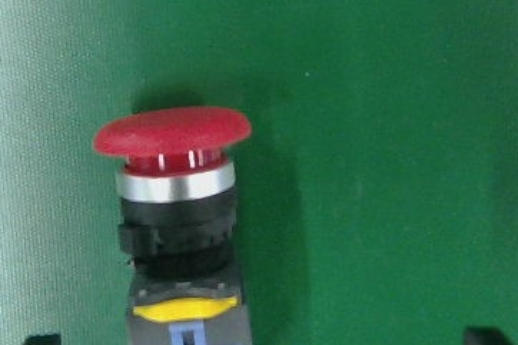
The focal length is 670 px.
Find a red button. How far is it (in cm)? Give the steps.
Position in the image: (172, 141)
Edges: (97, 150), (249, 133)
Apparent size = sqrt((249 - 97)^2 + (150 - 133)^2) = 153 px
True size: about 3.9 cm
Distance = focal length * true size / apparent size = 670 * 3.9 / 153 = 17.1 cm
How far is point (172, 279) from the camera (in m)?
0.17
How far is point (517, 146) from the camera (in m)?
0.19
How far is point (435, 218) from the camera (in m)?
0.19
